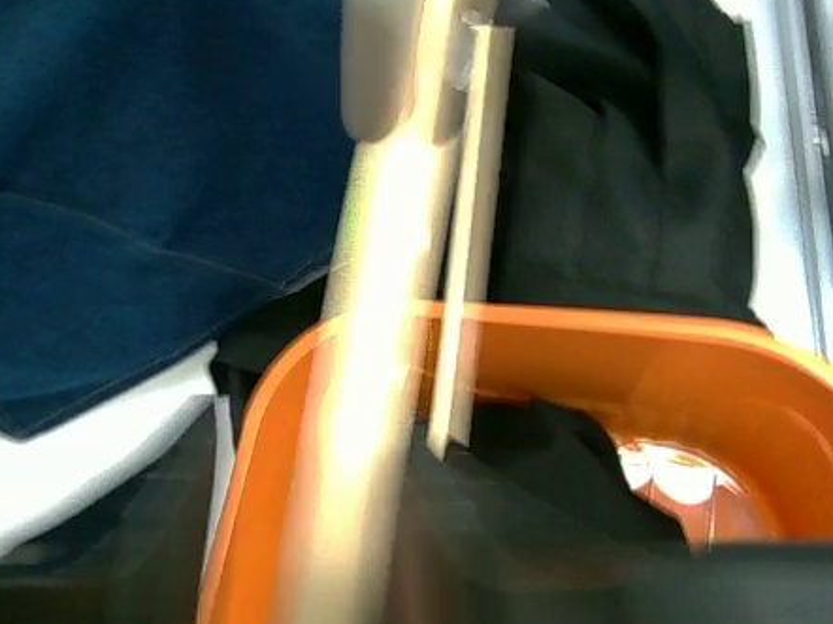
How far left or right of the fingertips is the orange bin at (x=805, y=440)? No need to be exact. Right by 22 cm.
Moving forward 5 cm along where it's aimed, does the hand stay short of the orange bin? Yes.
